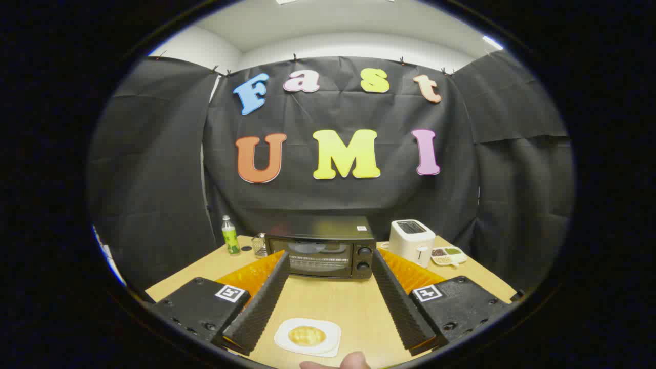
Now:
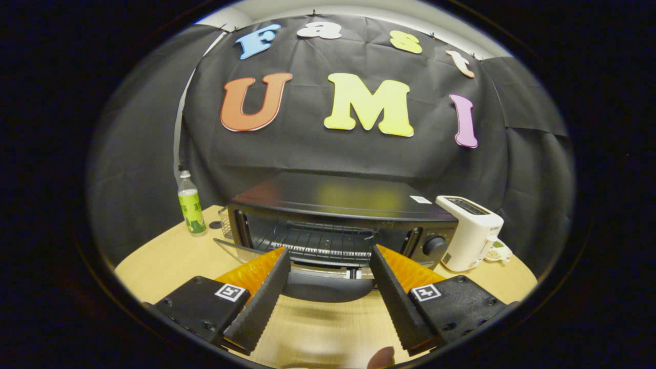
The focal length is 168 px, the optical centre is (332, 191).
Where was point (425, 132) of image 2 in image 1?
[390, 171]
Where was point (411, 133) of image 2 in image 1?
[378, 174]
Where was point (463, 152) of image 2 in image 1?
[428, 179]
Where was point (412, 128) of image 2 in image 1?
[379, 169]
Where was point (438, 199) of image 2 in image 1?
[392, 224]
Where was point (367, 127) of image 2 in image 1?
[344, 175]
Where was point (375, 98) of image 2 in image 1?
[349, 149]
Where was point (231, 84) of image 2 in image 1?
[240, 142]
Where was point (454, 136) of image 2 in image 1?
[415, 168]
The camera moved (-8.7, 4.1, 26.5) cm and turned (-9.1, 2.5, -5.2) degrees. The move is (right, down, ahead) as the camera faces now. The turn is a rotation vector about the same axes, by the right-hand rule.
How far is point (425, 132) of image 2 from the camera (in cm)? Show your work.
Same point in image 1: (390, 171)
Lens distortion: too large to triangulate
Estimated depth ≈ 55.3 cm
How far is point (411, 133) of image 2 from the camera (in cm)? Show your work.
Same point in image 1: (378, 174)
Lens distortion: too large to triangulate
Estimated depth ≈ 55.7 cm
